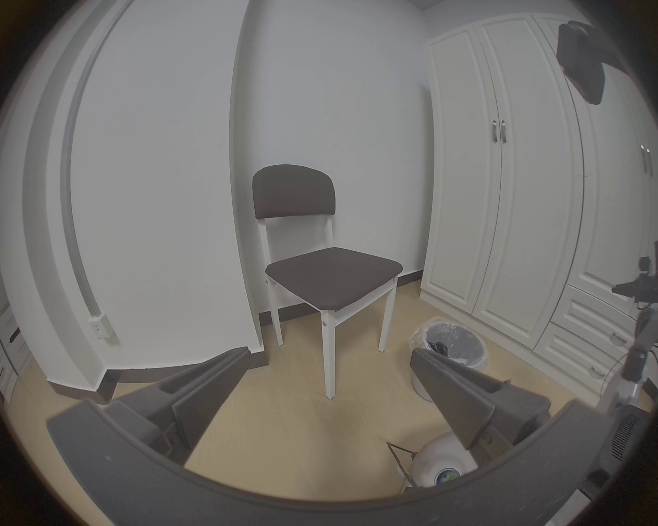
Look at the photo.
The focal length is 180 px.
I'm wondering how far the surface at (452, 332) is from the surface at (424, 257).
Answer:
Approx. 988 mm
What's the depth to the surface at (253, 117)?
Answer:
Approx. 610 mm
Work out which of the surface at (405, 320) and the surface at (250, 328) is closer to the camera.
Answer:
The surface at (250, 328)
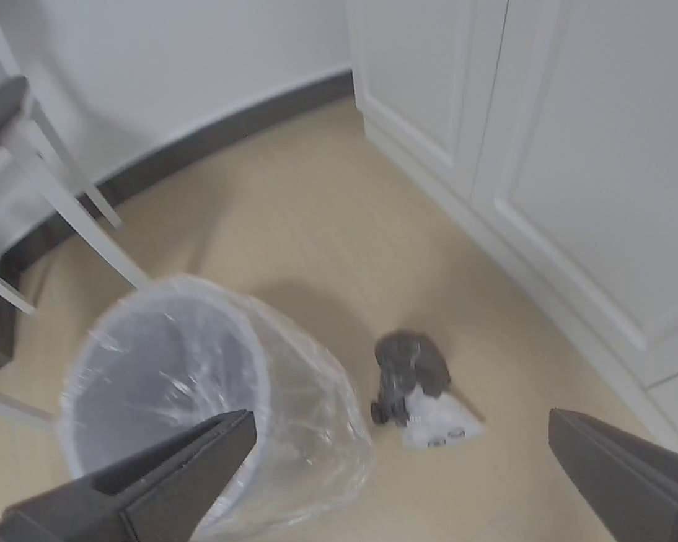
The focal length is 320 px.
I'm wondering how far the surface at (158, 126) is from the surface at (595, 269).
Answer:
Approx. 956 mm
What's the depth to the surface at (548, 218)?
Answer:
Approx. 361 mm
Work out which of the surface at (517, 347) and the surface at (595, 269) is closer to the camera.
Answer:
The surface at (595, 269)
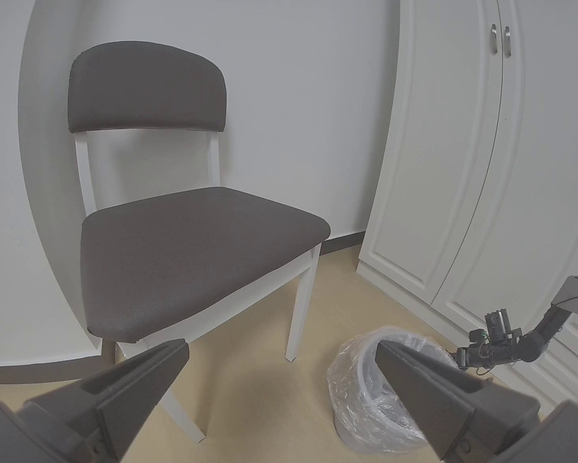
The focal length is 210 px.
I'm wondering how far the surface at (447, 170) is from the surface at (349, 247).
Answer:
Approx. 785 mm
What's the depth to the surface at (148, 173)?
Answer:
Approx. 541 mm
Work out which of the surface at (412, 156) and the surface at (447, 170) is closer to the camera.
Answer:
The surface at (447, 170)
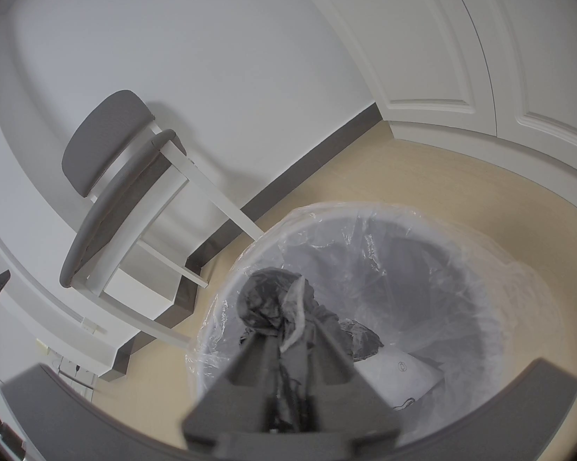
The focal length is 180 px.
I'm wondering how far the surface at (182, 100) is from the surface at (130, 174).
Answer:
Approx. 526 mm
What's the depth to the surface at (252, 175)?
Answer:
Approx. 747 mm
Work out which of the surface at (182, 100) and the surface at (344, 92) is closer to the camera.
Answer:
The surface at (182, 100)
